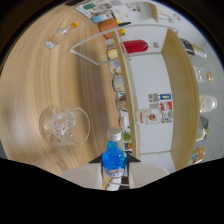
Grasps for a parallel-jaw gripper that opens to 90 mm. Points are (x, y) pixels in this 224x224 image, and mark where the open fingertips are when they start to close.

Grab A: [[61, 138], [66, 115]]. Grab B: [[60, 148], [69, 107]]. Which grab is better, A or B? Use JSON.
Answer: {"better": "B", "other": "too_narrow"}

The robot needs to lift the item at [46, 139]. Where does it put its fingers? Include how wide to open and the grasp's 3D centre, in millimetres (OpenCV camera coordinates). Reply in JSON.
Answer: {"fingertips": [[63, 102], [64, 149]], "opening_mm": 90, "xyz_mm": [-91, 25, 141]}

